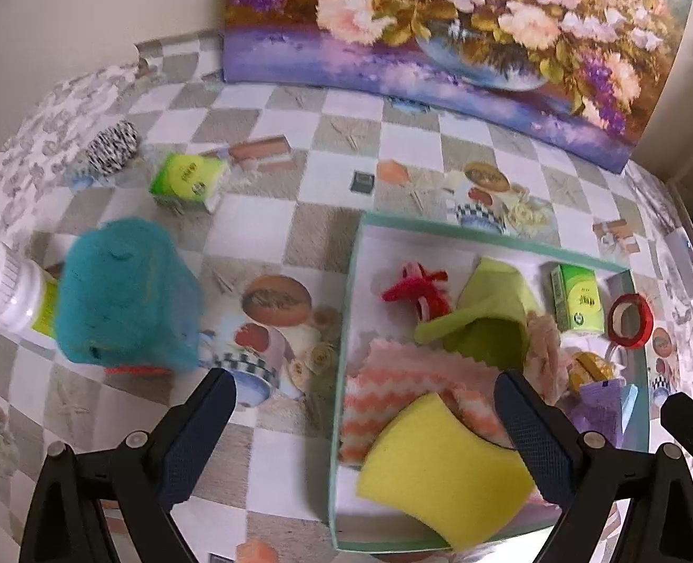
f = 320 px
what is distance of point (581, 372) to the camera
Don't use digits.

Twenty-one centimetres.

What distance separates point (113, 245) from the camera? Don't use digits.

Fifteen centimetres.

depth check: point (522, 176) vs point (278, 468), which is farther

Point (522, 176).

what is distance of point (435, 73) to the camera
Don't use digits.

Thirty-one centimetres.

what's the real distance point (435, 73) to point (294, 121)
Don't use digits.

Seventeen centimetres.

